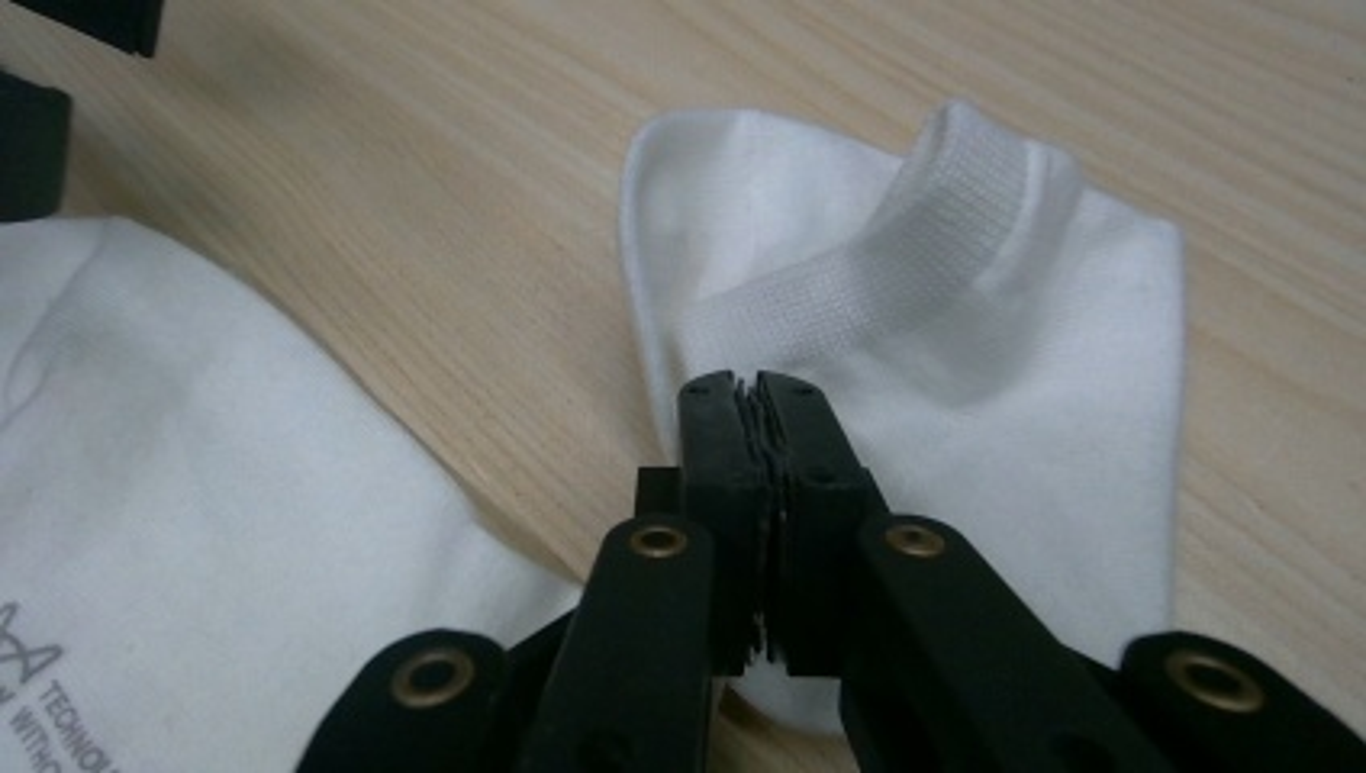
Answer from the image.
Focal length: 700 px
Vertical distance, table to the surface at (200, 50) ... 0.00 m
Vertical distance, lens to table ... 0.11 m
